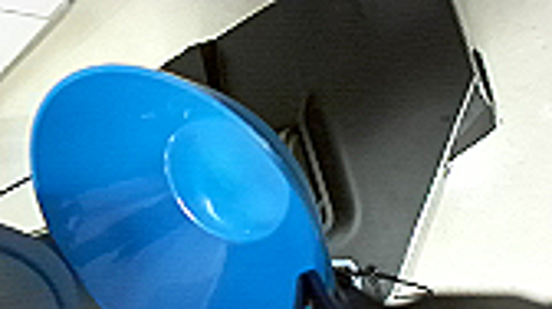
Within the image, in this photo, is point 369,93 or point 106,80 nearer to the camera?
point 106,80

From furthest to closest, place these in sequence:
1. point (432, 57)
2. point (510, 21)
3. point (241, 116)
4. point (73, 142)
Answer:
point (510, 21) → point (432, 57) → point (73, 142) → point (241, 116)

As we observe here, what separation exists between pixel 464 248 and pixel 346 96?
0.478 meters

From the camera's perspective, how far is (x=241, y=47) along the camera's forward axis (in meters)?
0.595

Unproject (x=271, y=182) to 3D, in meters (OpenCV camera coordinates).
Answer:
(-0.003, 0.017, 0.178)

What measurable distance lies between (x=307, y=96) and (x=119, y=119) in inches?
13.17

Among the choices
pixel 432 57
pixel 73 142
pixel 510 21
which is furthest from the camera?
pixel 510 21

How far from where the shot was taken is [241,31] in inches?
23.52

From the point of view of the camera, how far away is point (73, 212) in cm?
18.3

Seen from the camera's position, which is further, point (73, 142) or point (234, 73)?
point (234, 73)

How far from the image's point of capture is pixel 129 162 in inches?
7.45

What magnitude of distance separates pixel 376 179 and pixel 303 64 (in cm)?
20.7

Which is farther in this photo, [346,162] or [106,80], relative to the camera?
[346,162]

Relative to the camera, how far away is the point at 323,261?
13.0cm

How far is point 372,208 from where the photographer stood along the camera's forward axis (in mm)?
426

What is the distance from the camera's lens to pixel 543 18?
1.738ft

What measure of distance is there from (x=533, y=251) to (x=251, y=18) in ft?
2.411

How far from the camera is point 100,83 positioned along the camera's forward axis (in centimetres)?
14.6

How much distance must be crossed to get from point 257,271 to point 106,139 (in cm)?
12.0

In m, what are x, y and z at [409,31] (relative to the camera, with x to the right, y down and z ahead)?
(0.179, -0.166, 0.398)

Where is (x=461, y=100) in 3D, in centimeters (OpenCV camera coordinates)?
(23.2, -6.8, 36.9)

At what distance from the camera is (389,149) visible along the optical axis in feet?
1.356

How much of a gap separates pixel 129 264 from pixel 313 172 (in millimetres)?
280
